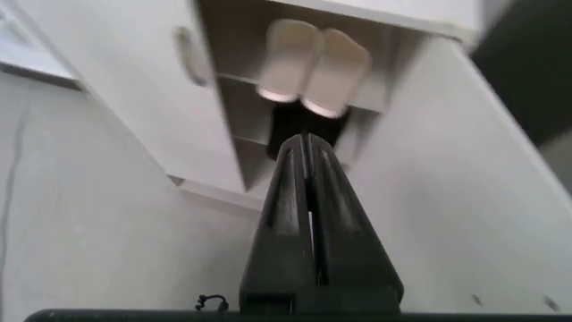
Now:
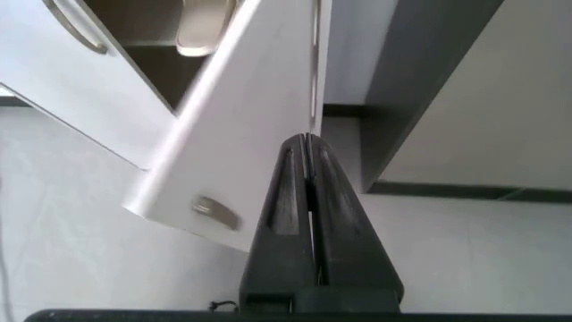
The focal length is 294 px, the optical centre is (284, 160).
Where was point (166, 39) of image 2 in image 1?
[247, 77]
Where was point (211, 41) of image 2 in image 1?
[291, 91]
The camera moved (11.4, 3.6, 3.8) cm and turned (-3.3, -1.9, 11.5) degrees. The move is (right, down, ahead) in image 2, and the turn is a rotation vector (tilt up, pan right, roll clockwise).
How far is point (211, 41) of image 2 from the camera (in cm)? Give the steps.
Same point in image 1: (291, 91)
Lens distortion: small
Corrected for the turn = (291, 91) rotated by (3.3, 1.9, -11.5) degrees = (285, 72)
Shift in x = 285 − 211 = 74 px
Pixels from centre = 285 − 284 = 1 px
Depth = (focal length × move right − pixels from centre × move ahead) / shift = (294 × 11.4 − 1 × 3.8) / 74 = (3351.6 − 3.8) / 74 = 3347.8 / 74 = 45.2 cm
